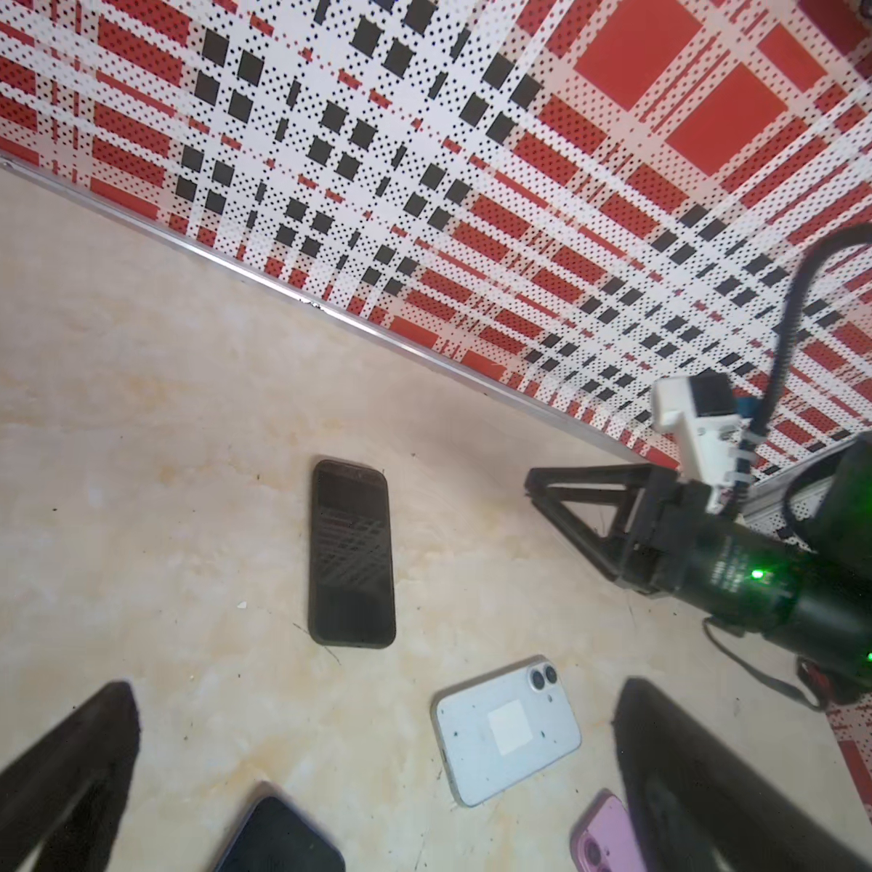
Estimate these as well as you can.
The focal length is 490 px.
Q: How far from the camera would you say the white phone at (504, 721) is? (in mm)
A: I'd estimate 411 millimeters.
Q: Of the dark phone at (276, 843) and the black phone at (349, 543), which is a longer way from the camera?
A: My answer is the black phone.
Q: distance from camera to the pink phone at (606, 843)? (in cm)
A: Depth: 40.0 centimeters.
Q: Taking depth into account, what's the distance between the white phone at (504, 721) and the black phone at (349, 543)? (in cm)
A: Estimated: 19.0 centimeters.
